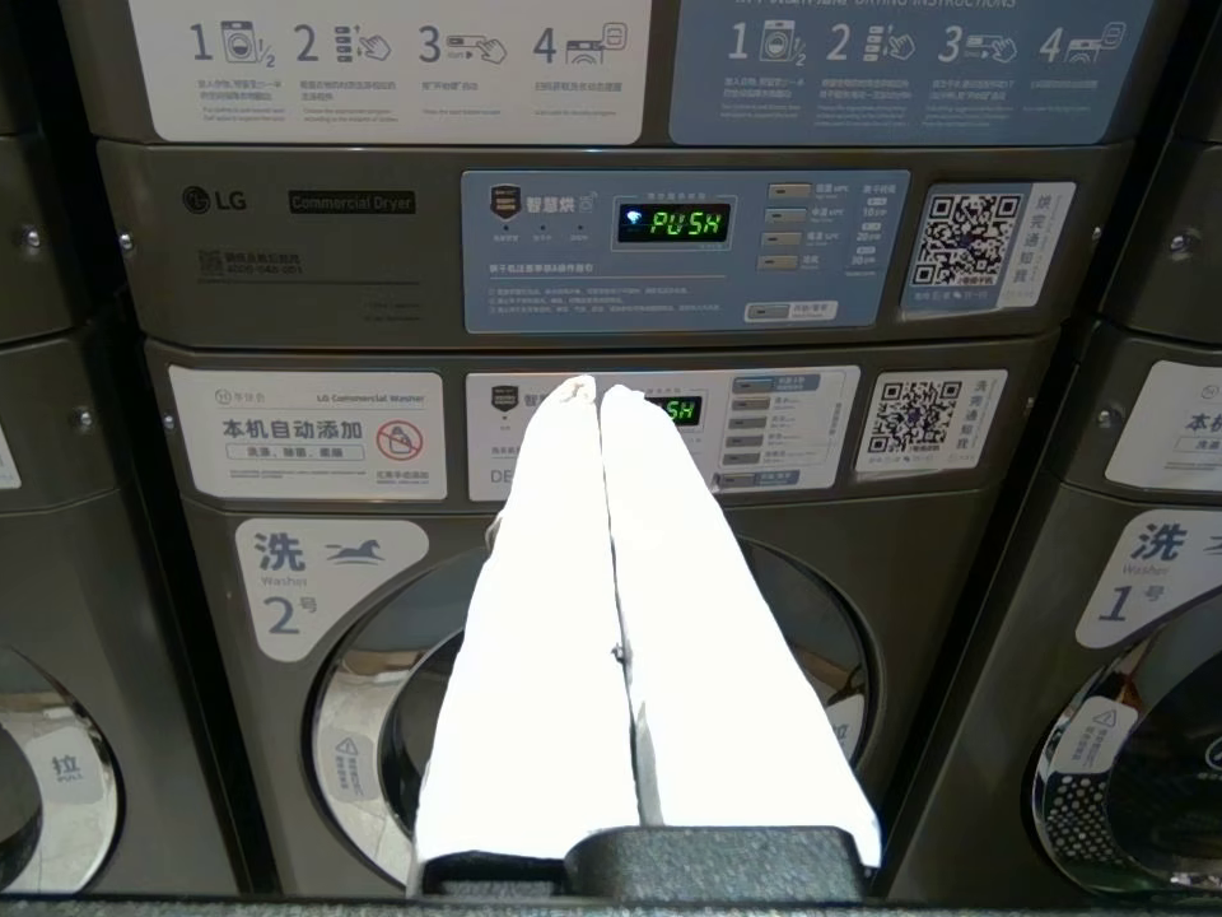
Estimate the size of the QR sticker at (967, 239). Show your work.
Actual size ≈ 6.1 cm
Edges: (967, 194), (967, 285)
Size in the image = 285 - 194 = 91 px
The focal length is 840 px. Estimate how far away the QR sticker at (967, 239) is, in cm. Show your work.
Distance from the camera = focal length * actual size / size in the image = 840 * 6.1 / 91 = 56.3 cm
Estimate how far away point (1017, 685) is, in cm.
78.1
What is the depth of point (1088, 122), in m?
0.519
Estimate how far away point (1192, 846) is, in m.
0.879
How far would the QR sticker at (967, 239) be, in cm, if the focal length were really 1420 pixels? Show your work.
Distance from the camera = focal length * actual size / size in the image = 1420 * 6.1 / 91 = 95.2 cm
